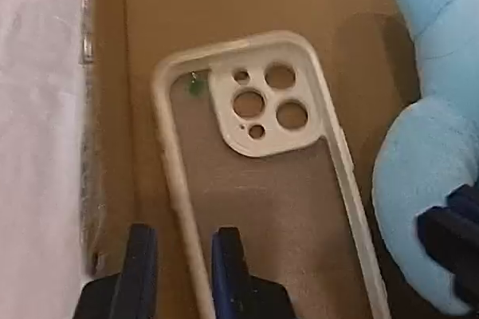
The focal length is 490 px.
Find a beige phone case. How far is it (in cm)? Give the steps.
Location: (247, 124)
Edge pixels: (181, 228), (355, 186)
Size in the image = √((355 − 181)² + (228 − 186)²) = 179 px
Real size ≈ 7.1 cm
Distance = focal length × real size ÷ size in the image = 490 × 7.1 ÷ 179 = 19.4 cm
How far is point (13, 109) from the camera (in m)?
0.281
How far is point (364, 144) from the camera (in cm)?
20.1
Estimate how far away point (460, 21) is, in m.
0.159
